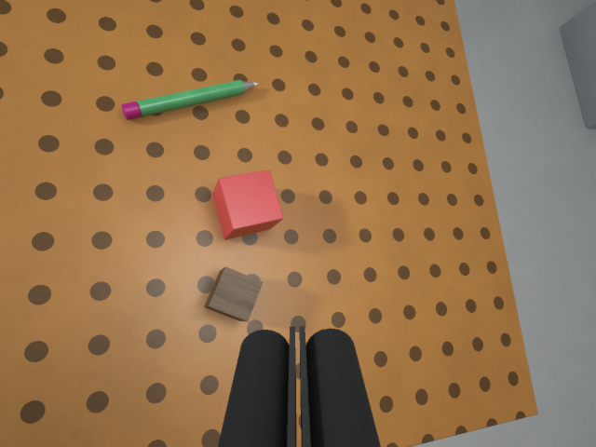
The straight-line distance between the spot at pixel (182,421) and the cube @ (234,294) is 11.8 cm.
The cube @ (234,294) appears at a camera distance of 33.0 cm.
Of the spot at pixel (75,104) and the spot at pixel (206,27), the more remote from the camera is the spot at pixel (206,27).
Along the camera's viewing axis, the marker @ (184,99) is 38.0 cm out.
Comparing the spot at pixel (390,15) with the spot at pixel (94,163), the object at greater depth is the spot at pixel (390,15).
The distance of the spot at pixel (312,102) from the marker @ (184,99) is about 15.0 cm.
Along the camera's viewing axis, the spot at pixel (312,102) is 44.9 cm out.
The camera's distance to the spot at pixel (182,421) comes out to 32.7 cm.
